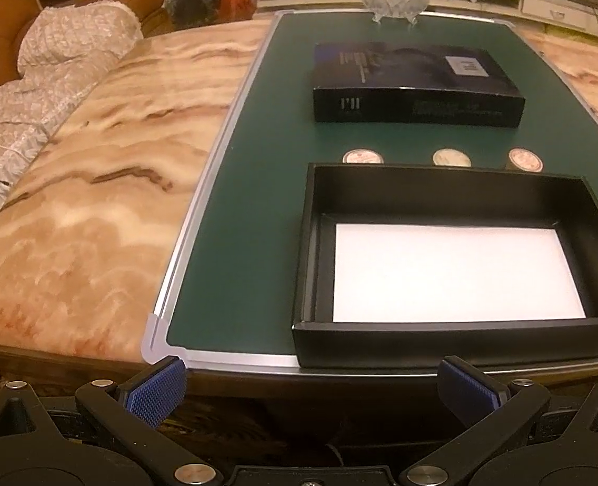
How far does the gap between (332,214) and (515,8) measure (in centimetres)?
218.2

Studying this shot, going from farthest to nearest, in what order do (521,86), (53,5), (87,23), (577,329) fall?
1. (53,5)
2. (87,23)
3. (521,86)
4. (577,329)

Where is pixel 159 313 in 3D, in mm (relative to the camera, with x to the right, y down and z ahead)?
(-119, 58, 316)

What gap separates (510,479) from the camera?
0.165 feet

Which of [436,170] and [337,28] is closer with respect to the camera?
[436,170]

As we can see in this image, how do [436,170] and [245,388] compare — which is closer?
[245,388]

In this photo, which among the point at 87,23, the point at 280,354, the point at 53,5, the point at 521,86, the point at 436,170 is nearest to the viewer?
the point at 280,354

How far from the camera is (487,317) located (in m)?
0.29

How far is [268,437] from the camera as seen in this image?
1.729 ft

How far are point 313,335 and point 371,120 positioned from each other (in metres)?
0.33

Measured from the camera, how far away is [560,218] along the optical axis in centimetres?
33.9

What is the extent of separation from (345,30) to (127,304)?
0.67 metres

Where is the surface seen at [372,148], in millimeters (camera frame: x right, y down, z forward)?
(85, -109, 441)

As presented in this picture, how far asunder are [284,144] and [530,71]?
49.8 cm

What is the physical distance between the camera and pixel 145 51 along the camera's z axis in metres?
0.81

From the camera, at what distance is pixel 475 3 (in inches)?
67.63

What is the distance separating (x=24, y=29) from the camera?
1.21 meters

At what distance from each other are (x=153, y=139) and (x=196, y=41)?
0.41 meters

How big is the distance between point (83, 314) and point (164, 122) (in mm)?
332

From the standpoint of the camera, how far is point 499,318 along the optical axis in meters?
0.28

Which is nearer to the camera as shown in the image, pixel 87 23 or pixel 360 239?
pixel 360 239

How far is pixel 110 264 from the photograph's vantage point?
0.38 metres

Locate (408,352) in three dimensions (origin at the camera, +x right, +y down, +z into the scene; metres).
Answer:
(0.072, 0.071, 0.245)
